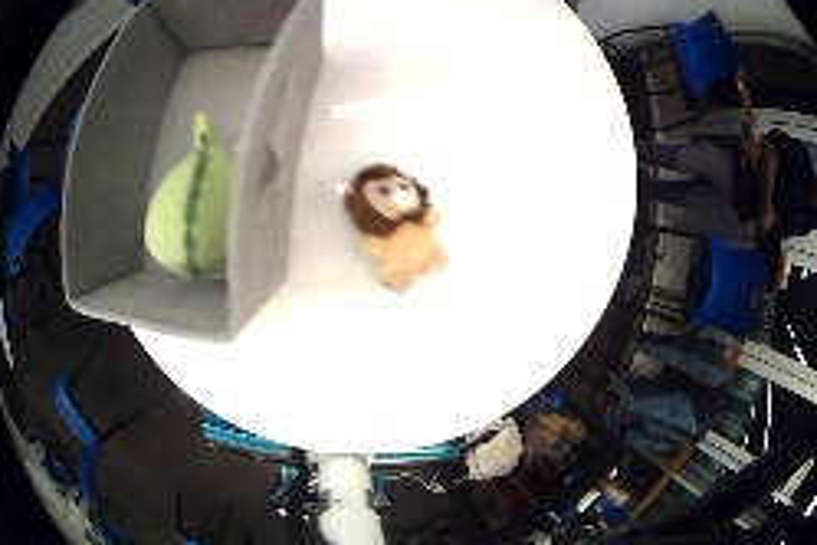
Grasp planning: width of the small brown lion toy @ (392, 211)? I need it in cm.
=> roughly 7.9 centimeters
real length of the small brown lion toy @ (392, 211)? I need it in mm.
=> roughly 135 millimeters
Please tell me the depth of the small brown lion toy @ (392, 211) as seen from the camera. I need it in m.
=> roughly 0.249 meters
